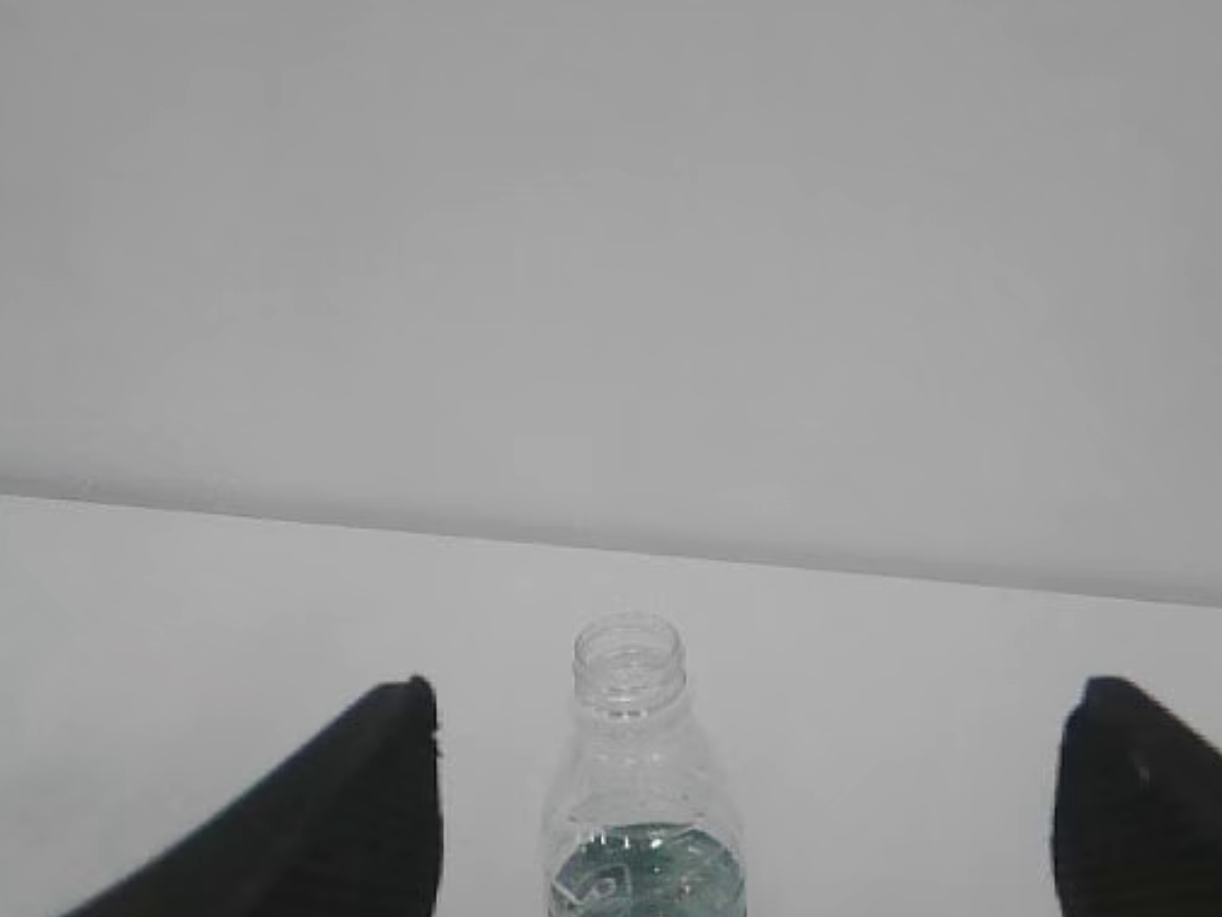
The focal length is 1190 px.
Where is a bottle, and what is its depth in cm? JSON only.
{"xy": [641, 828], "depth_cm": 32.2}
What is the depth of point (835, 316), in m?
0.585
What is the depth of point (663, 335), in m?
0.607
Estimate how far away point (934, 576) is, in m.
0.658
